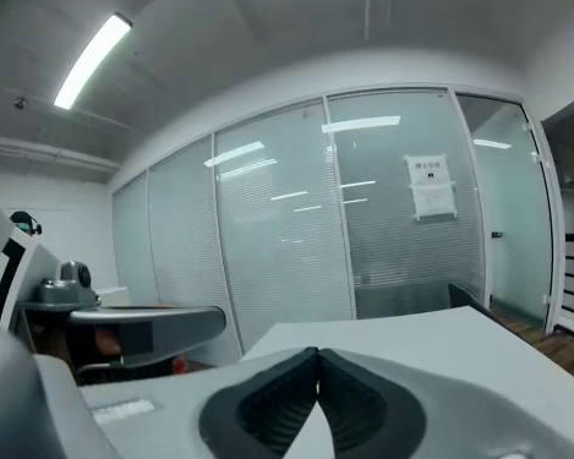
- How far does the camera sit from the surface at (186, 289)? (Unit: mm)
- Depth: 1951mm.
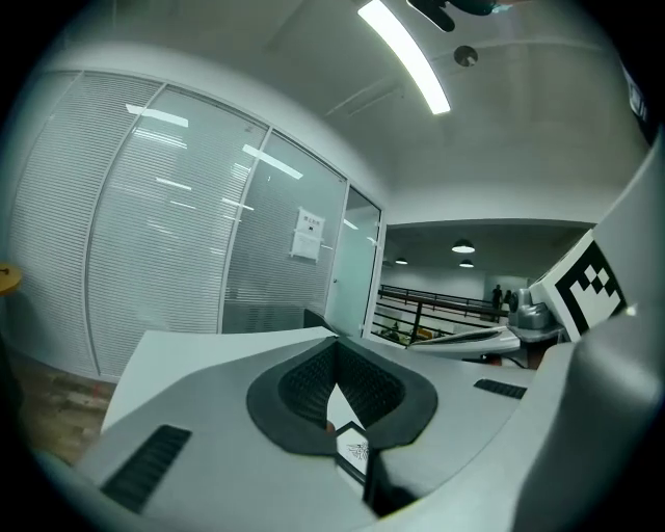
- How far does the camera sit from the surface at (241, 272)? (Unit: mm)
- Depth: 1210mm.
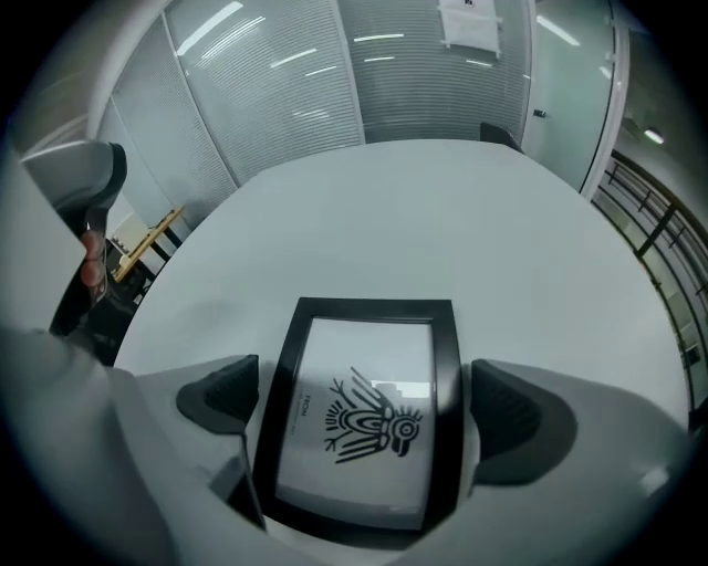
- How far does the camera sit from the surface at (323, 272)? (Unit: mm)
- Depth: 167mm.
